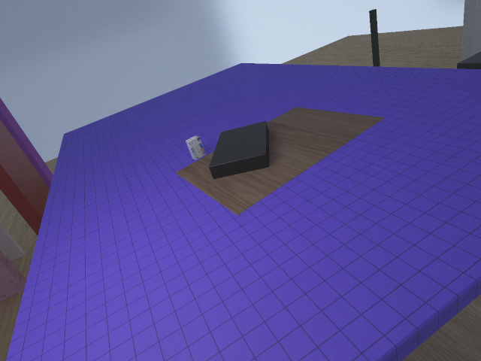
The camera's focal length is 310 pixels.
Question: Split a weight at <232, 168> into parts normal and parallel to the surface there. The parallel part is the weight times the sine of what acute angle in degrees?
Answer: 90°

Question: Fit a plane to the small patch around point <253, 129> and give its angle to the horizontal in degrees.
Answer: 0°

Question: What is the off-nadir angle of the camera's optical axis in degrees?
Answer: 61°

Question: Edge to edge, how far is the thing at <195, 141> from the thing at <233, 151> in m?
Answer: 0.043 metres

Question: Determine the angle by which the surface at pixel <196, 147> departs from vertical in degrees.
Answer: 0°

